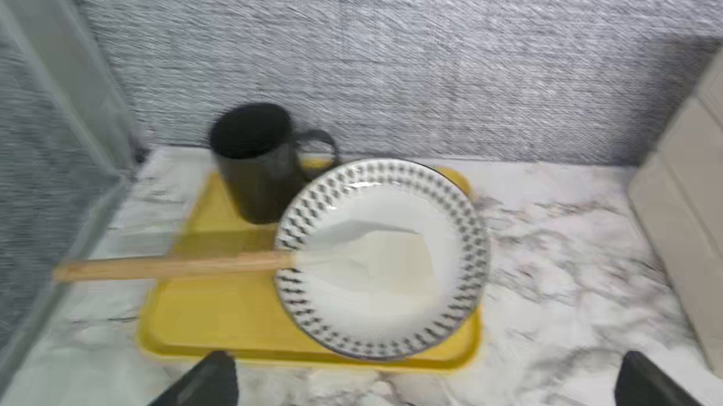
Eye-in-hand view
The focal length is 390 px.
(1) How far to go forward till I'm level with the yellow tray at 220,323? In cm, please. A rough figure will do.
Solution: 18 centimetres.
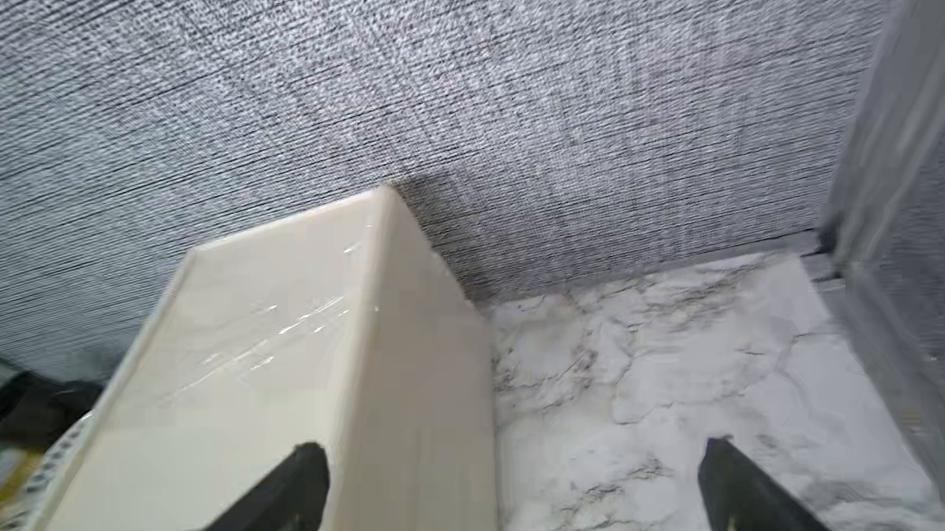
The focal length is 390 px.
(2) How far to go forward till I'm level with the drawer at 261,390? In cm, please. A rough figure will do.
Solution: 9 centimetres.
